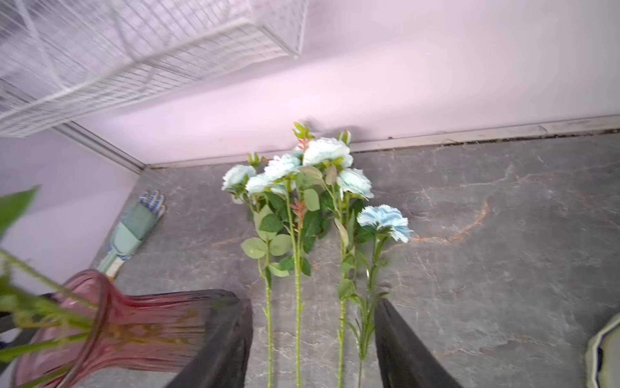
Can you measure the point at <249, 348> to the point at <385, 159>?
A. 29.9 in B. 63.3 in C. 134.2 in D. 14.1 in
D
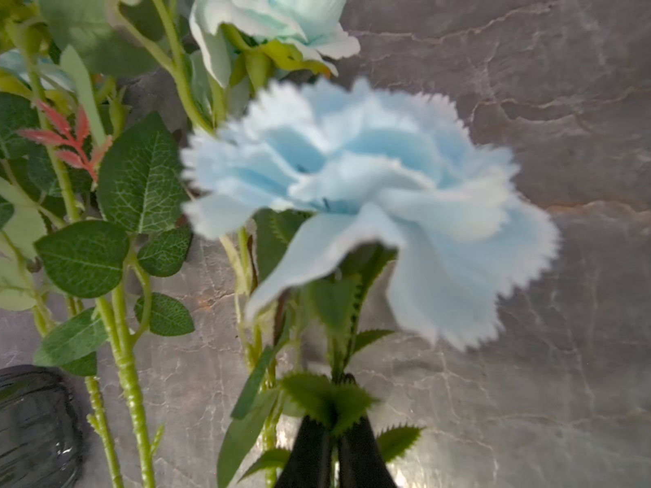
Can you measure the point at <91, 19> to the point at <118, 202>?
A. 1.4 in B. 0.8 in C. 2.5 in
C
